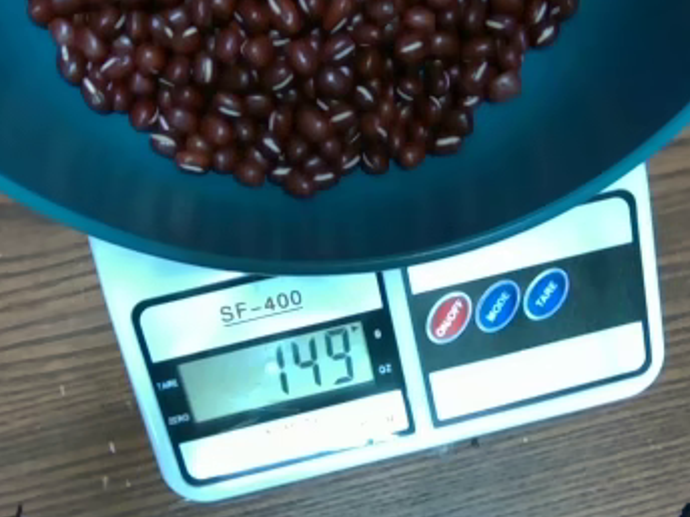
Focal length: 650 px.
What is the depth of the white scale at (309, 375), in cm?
18.6
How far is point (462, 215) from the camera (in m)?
0.114
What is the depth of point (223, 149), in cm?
14.5
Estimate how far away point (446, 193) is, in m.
0.134
